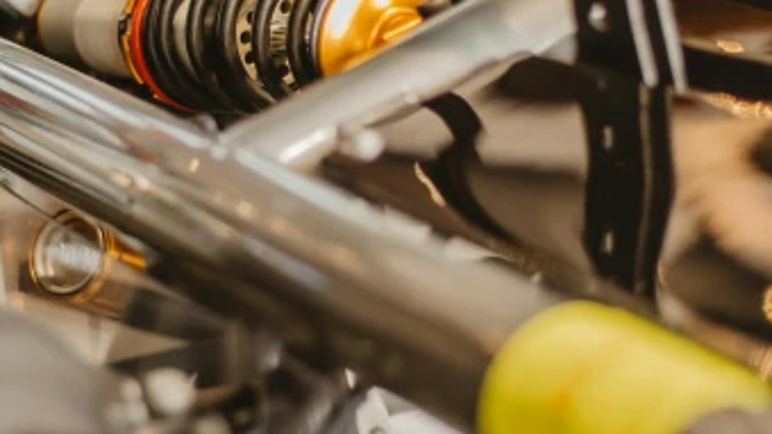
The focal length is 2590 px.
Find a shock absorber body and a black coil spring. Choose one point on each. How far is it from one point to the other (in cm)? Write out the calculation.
Shock absorber body: pixel (235, 26), depth ≈ 137.6 cm
Black coil spring: pixel (239, 28), depth ≈ 137.3 cm
Offset in the image plane ≈ 0.3 cm
Depth offset = 137.6 - 137.3 = 0.3 cm
Straight-line distance = sqrt(offset in the image plane^2 + depth offset^2) = sqrt(0.3^2 + 0.3^2) = 0.4 cm
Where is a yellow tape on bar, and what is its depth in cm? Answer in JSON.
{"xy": [605, 407], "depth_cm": 96.8}
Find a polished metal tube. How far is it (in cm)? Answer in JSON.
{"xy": [207, 207], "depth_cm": 113.0}
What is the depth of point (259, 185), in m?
1.122
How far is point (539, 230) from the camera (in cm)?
113.7
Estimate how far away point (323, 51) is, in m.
1.325
